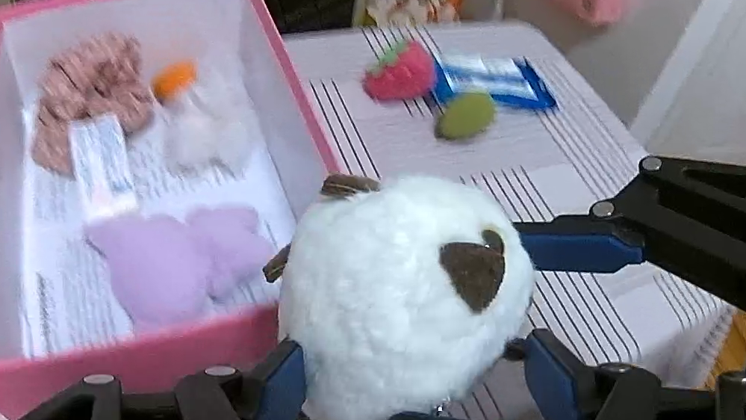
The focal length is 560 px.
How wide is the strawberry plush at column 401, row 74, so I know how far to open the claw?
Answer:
6.3 centimetres
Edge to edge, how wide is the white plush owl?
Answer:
7.1 centimetres
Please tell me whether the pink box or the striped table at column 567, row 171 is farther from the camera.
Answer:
The striped table
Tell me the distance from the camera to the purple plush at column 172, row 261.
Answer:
30.2 centimetres
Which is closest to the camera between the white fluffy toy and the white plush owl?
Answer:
The white plush owl
